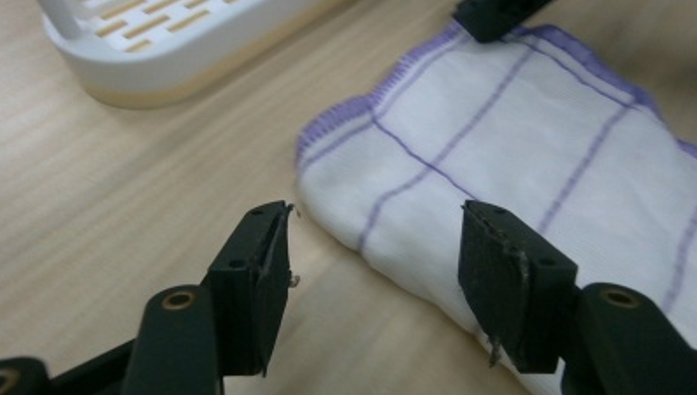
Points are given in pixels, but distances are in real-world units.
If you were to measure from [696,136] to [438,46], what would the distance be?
5.01 inches

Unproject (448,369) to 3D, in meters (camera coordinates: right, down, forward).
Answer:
(0.031, 0.054, 0.118)

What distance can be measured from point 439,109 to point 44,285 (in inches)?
6.15

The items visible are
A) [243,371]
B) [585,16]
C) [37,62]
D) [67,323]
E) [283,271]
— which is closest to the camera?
[243,371]

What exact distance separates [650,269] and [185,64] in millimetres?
193

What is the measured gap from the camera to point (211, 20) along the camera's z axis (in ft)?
0.51

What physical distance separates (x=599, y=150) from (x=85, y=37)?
207mm

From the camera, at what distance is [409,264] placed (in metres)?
0.13

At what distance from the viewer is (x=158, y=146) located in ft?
0.49

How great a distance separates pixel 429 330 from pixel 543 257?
0.06m

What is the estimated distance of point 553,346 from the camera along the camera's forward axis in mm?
71

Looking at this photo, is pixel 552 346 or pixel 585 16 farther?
pixel 585 16

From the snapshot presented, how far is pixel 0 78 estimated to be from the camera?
16.1 cm

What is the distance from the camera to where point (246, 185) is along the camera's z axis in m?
0.14

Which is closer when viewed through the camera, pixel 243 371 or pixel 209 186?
pixel 243 371

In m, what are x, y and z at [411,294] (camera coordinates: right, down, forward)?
(0.021, 0.033, 0.129)

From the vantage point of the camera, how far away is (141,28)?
0.17 meters

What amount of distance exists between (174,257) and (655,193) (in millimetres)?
186

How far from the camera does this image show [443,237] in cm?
13.0

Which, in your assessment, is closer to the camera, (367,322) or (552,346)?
(552,346)

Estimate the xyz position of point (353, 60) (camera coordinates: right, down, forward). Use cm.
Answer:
(0.3, -6.6, 18.4)

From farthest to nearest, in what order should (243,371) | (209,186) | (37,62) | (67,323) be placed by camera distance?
(37,62), (209,186), (67,323), (243,371)

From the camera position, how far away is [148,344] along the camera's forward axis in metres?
0.06
